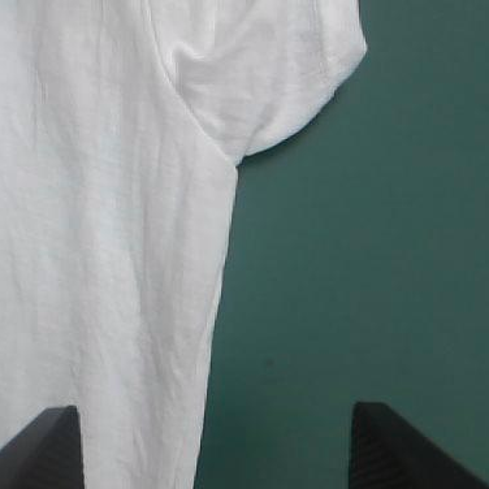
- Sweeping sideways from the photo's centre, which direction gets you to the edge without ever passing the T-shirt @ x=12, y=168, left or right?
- right
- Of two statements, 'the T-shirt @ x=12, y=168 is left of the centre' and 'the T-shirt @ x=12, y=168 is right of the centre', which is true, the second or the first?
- the first
